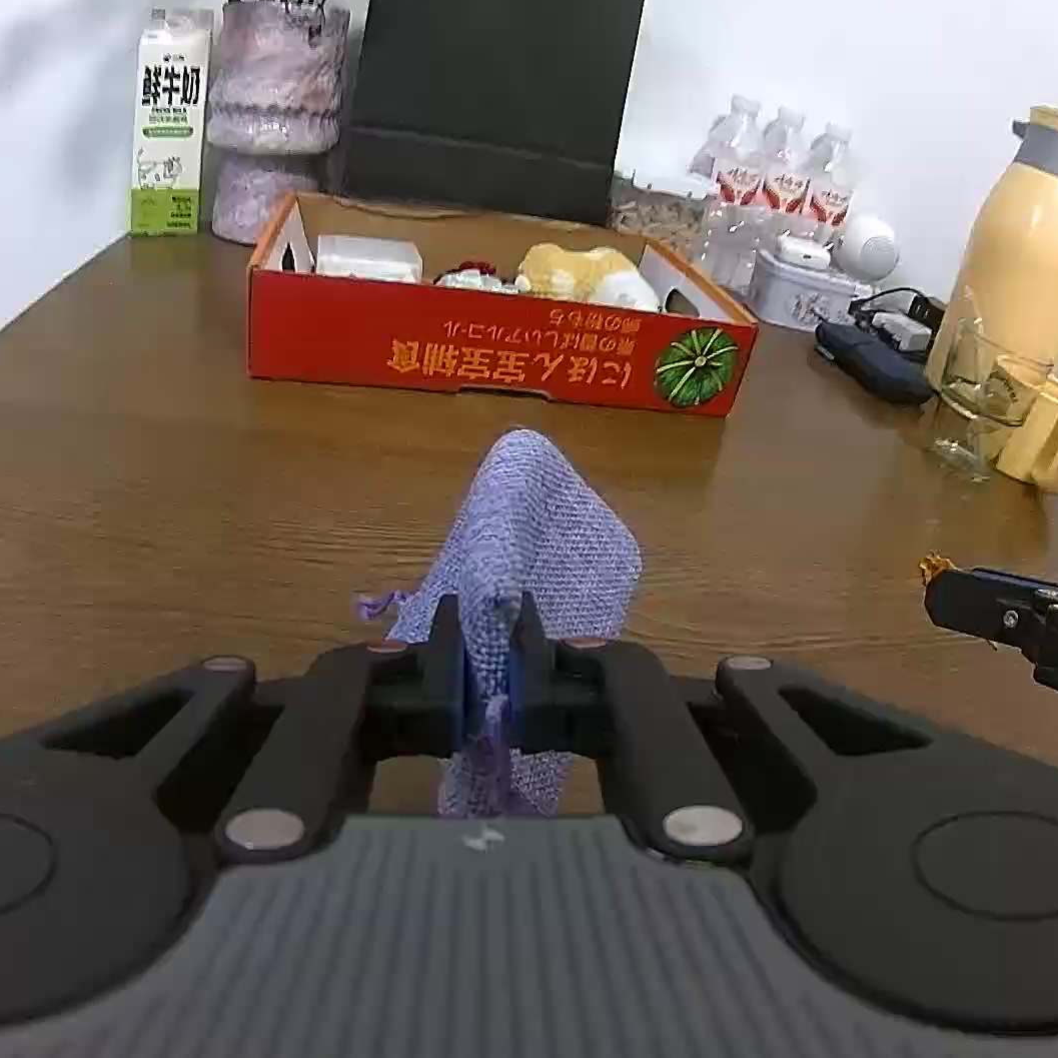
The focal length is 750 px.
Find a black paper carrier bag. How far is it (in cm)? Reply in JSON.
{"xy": [494, 78], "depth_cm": 63.3}
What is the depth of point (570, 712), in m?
0.095
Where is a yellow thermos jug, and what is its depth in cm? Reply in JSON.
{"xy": [1030, 248], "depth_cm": 53.7}
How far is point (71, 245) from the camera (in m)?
0.781
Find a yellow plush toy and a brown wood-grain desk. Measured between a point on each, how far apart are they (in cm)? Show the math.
Yellow plush toy: pixel (580, 273), depth ≈ 60.5 cm
Brown wood-grain desk: pixel (93, 478), depth ≈ 32.7 cm
Offset in the image plane ≈ 30.7 cm
Depth offset = 60.5 - 32.7 = 27.8 cm
Total distance = √(offset in the image plane² + depth offset²) = √(30.7² + 27.8²) = 41.4 cm
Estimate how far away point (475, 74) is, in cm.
63.1
